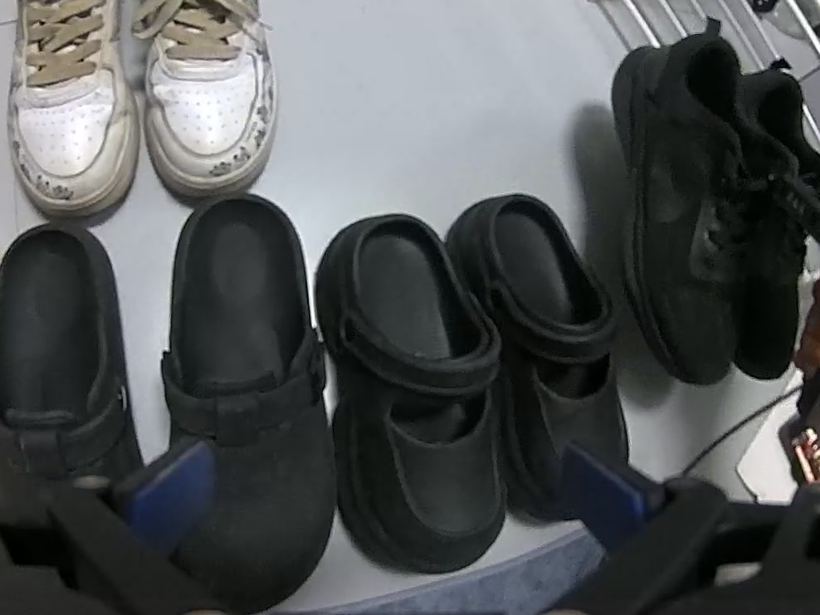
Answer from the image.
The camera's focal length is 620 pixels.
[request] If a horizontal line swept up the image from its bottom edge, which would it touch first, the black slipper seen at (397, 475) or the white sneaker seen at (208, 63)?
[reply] the black slipper
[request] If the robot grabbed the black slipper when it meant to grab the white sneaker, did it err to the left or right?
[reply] right
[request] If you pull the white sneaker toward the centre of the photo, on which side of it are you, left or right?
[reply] right
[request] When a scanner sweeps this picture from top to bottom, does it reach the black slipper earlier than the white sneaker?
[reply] no
